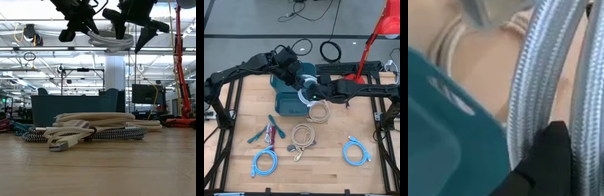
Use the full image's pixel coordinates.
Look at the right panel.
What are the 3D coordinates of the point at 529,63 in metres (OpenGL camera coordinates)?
(0.006, 0.008, -0.093)

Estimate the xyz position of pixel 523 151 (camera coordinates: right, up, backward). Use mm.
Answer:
(5, -13, -96)

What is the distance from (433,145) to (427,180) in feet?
0.098

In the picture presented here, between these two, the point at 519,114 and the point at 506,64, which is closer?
the point at 519,114

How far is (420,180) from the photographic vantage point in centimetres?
35.0

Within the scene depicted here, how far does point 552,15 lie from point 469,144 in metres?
0.271

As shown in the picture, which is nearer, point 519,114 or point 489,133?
point 519,114

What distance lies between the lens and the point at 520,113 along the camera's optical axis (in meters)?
0.095

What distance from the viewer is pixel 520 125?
0.095 meters

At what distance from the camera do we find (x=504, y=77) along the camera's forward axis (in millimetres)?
389

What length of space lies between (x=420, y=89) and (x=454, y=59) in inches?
2.25

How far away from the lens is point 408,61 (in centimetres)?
29.0

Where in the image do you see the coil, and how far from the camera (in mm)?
(585, 118), 86 mm

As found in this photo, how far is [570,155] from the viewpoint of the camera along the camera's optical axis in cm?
8.5

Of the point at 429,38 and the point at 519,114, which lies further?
the point at 429,38

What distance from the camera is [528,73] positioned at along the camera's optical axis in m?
0.093

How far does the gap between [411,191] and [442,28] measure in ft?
0.487

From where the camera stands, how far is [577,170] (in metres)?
0.088
